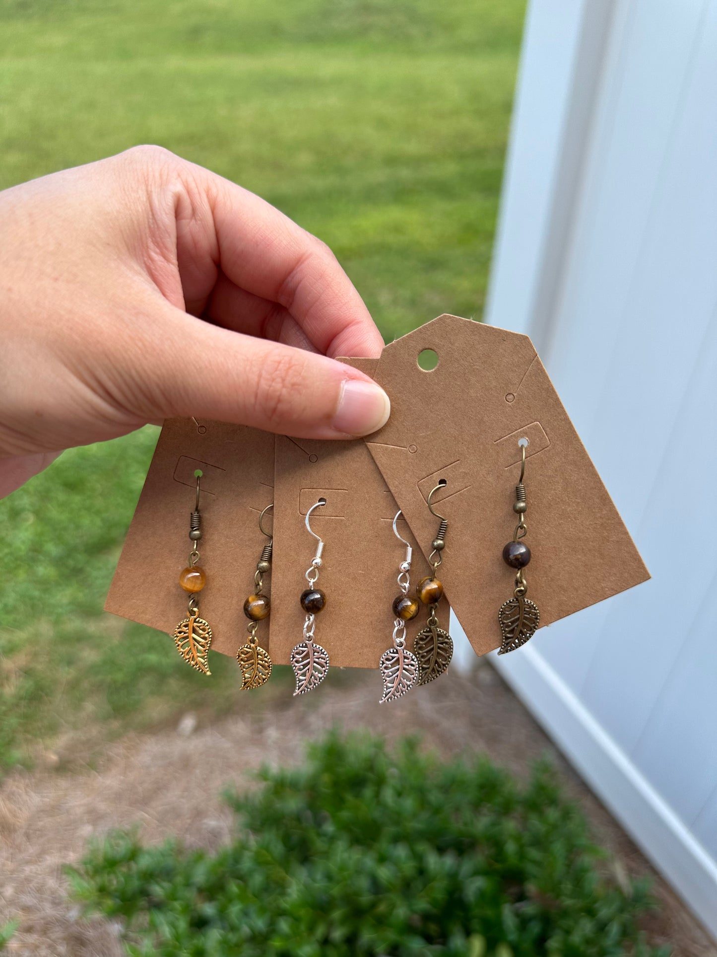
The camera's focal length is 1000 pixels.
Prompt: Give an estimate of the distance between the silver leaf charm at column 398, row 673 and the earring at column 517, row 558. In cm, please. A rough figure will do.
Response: 4 cm

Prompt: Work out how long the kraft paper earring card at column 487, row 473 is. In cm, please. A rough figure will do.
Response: 8 cm

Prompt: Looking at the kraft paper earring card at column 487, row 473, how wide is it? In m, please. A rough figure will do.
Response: 0.05 m

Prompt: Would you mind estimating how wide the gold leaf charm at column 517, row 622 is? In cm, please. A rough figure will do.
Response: 1 cm

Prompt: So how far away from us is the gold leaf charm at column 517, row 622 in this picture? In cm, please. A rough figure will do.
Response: 25 cm

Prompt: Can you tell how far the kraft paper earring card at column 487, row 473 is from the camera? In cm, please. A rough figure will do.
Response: 25 cm

